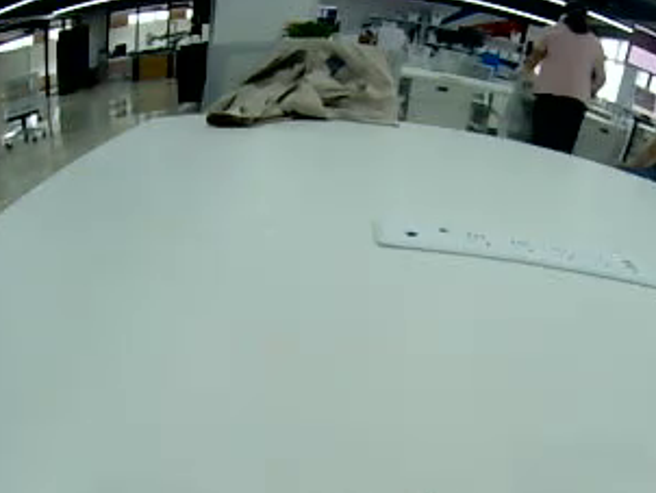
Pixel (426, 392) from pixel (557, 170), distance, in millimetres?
around 666 mm

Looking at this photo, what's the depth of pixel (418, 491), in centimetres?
around 16.8 cm

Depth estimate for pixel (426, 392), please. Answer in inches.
around 8.8 in

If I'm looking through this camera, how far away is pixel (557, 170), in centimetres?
around 74.7 cm

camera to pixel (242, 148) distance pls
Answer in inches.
around 25.4 in

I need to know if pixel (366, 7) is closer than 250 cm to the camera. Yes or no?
no

